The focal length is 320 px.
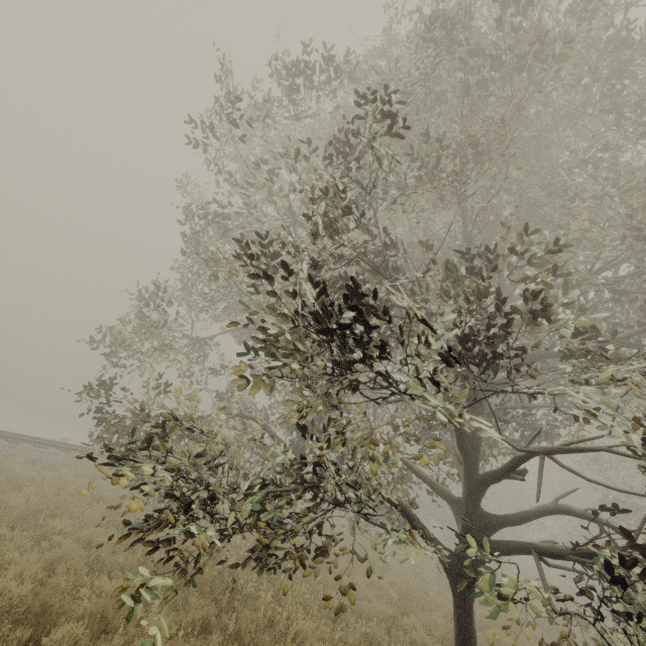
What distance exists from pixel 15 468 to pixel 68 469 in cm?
280

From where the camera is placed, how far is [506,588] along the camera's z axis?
351 cm

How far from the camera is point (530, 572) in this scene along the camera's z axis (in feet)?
96.5

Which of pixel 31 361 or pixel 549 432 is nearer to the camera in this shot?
pixel 549 432

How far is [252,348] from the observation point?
13.0 ft

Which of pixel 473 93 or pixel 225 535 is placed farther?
pixel 473 93

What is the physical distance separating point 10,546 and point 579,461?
23075mm

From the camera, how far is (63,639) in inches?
166

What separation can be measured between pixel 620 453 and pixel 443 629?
853 cm

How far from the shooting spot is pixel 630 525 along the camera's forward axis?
15.4 metres

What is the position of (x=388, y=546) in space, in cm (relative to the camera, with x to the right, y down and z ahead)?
(434, 1491, 2155)

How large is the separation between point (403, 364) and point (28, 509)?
9908mm

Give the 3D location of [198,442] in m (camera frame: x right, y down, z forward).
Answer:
(-1.80, 1.73, 4.68)

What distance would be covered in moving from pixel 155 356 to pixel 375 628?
9.65m

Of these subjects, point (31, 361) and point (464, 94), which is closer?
point (464, 94)

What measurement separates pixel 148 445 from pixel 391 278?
14.5ft

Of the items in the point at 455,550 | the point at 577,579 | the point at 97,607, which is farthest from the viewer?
the point at 97,607

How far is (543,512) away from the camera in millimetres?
5773

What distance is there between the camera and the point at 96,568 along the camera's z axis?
6.52 metres

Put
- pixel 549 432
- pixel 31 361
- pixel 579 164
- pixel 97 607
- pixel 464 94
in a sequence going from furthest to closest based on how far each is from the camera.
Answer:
1. pixel 31 361
2. pixel 549 432
3. pixel 579 164
4. pixel 464 94
5. pixel 97 607

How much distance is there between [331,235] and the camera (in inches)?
160

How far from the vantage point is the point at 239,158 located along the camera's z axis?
41.3 feet

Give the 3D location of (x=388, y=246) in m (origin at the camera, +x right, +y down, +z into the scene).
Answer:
(1.11, -1.30, 5.52)
